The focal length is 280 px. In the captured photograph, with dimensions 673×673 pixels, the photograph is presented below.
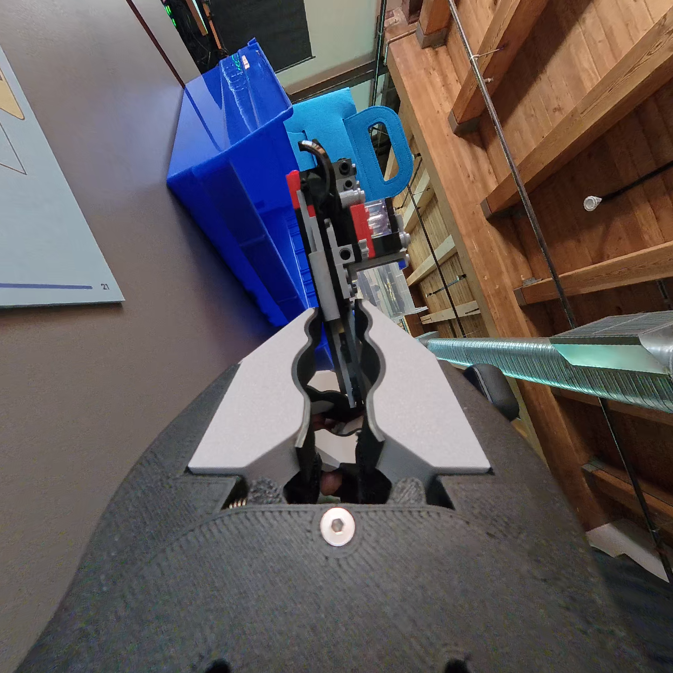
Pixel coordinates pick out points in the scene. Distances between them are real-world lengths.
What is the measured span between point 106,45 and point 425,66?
5156 mm

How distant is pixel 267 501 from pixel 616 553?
5186mm

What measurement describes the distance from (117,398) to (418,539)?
0.351ft

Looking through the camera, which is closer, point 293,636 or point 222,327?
point 293,636

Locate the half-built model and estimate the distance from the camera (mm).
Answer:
(338, 233), 135 mm

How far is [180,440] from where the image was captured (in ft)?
0.23

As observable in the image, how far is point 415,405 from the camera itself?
0.08m

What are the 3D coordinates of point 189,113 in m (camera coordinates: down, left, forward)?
(-0.217, 0.143, 0.275)

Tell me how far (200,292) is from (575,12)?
149.43 inches

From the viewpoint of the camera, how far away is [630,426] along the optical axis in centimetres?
304.3

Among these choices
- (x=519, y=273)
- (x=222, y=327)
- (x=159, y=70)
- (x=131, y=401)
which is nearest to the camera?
(x=131, y=401)

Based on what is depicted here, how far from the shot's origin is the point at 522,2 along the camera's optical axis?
2.33 meters

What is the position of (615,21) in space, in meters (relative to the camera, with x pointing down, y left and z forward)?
(-2.234, -1.980, 2.003)

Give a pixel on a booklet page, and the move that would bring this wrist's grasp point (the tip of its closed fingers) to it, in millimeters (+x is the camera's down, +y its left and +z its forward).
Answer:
(43, 218), offset (-24, 100, -56)

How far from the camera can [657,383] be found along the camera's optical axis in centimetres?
165.1

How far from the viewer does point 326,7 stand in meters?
3.43

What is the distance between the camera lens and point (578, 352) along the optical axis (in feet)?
6.65

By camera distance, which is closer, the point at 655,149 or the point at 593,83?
the point at 655,149

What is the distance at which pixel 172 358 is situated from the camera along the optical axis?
140mm
